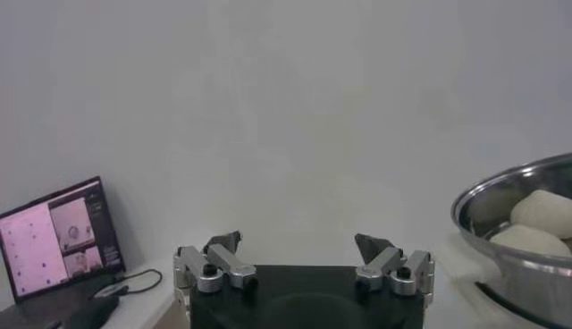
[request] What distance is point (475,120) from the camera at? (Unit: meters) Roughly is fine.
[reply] It's about 0.61 m away.
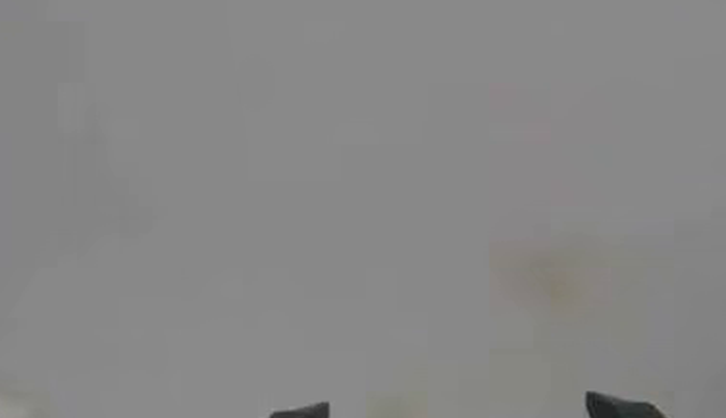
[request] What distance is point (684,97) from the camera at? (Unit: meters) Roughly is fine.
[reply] It's about 0.69 m away.
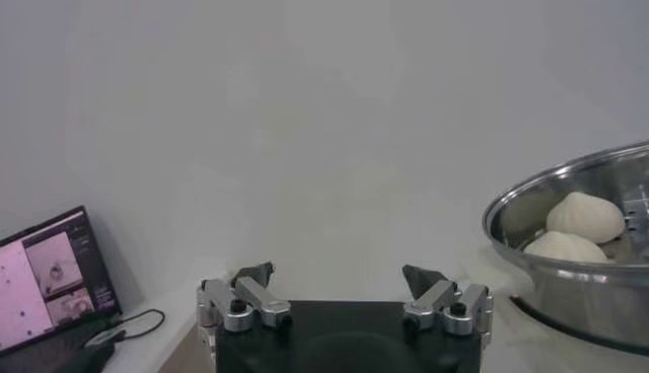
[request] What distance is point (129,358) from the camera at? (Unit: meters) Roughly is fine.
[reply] It's about 0.48 m away.
